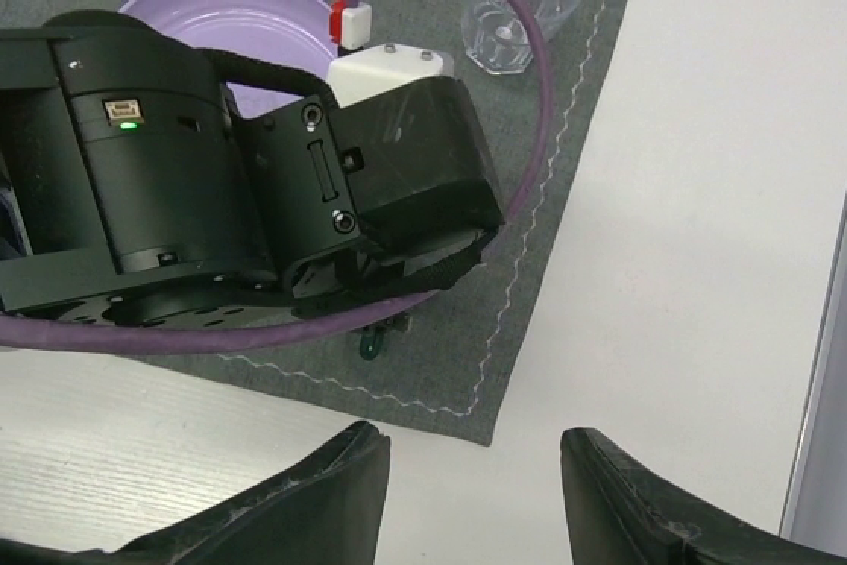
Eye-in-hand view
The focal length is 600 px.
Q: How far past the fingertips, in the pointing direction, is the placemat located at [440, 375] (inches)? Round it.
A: Looks like 8 inches.
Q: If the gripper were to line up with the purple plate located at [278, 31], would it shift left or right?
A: Should be left.
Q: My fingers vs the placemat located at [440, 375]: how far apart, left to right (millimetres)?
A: Something like 30 millimetres to the left.
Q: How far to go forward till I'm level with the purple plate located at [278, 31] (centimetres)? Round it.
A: About 39 centimetres along the axis.
